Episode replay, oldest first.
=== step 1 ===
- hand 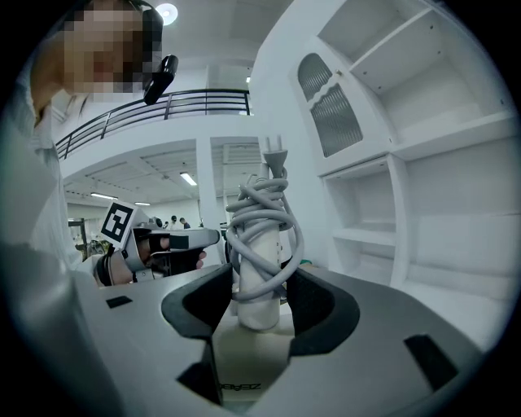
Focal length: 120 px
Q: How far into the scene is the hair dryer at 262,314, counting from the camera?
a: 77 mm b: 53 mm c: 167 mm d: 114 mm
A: a: 77 mm
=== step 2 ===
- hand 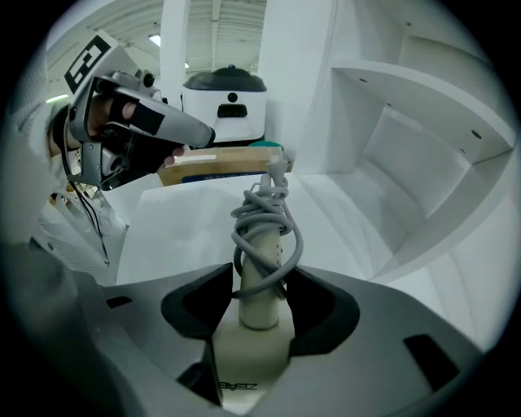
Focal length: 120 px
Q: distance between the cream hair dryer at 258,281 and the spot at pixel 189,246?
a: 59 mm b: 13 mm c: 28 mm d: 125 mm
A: d: 125 mm
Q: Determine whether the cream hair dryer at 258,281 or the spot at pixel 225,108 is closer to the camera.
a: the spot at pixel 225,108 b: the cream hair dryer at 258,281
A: b: the cream hair dryer at 258,281
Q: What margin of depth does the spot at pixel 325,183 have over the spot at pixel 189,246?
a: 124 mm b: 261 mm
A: a: 124 mm
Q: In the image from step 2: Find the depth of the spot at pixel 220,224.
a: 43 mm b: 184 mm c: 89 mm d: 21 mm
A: b: 184 mm
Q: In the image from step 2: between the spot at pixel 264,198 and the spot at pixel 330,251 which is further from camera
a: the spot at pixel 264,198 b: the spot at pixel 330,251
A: b: the spot at pixel 330,251
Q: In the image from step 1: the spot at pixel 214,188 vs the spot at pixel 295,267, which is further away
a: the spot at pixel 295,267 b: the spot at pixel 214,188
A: b: the spot at pixel 214,188
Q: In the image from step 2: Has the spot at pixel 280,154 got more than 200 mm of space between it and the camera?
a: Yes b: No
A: a: Yes
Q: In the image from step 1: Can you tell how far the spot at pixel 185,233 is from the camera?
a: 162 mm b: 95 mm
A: a: 162 mm
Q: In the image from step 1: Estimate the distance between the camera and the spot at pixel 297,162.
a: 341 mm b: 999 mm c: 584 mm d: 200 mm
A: b: 999 mm
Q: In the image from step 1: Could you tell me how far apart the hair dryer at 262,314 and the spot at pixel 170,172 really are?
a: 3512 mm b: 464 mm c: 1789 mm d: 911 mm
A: a: 3512 mm
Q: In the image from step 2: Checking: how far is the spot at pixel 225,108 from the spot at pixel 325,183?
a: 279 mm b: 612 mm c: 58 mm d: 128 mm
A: b: 612 mm
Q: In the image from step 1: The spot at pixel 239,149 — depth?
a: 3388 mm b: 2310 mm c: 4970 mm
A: b: 2310 mm
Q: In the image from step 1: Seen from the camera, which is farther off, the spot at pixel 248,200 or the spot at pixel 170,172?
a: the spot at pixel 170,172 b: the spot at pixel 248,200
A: a: the spot at pixel 170,172
